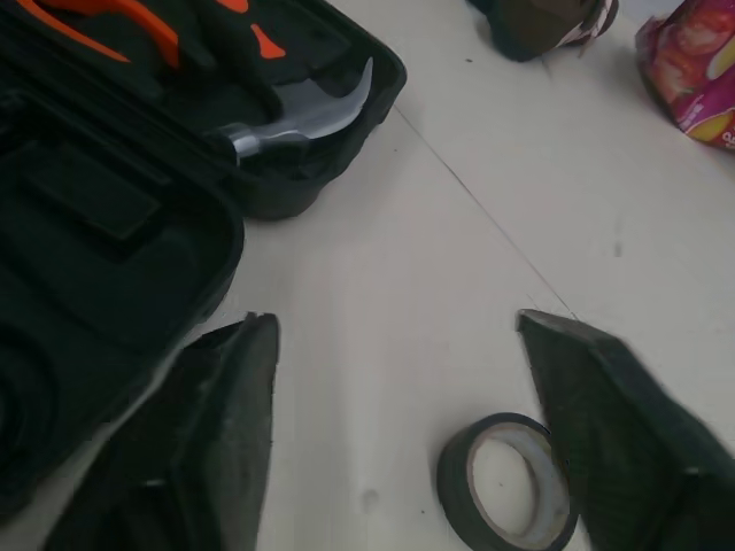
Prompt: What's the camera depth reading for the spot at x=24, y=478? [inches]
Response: 4.6 inches.

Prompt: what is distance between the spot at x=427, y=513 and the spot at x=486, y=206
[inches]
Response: 6.7 inches.

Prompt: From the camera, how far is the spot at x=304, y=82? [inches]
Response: 9.1 inches.

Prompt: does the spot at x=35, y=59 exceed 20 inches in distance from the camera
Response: No.

